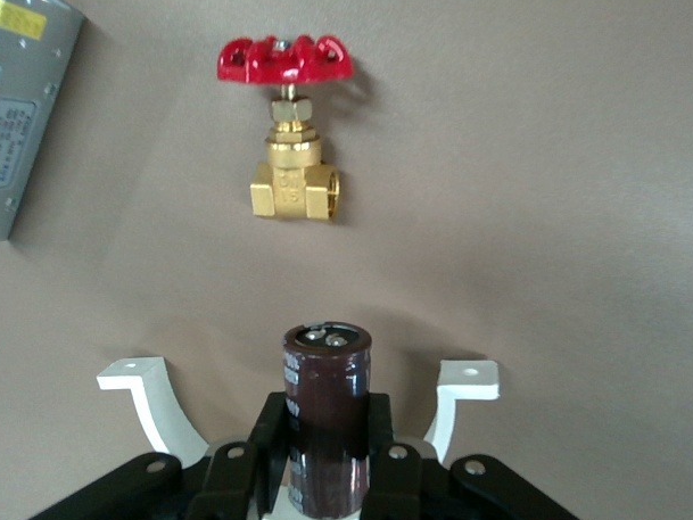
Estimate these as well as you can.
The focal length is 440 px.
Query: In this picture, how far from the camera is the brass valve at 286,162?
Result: 17.9 centimeters
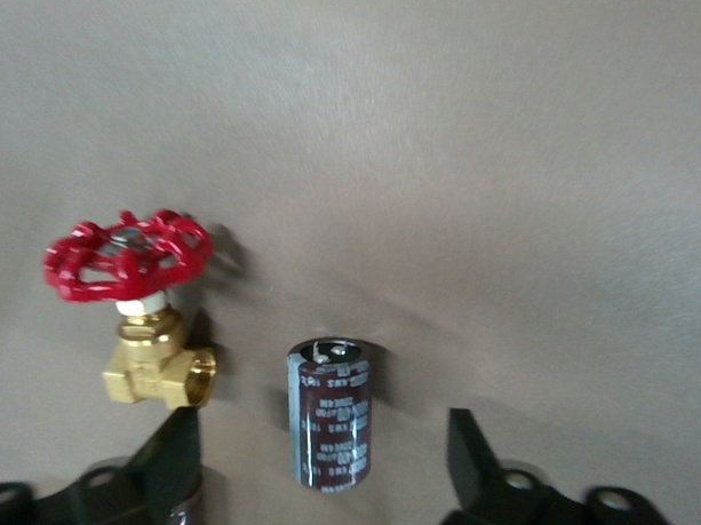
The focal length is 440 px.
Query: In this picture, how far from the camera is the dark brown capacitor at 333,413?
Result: 14.6 centimeters
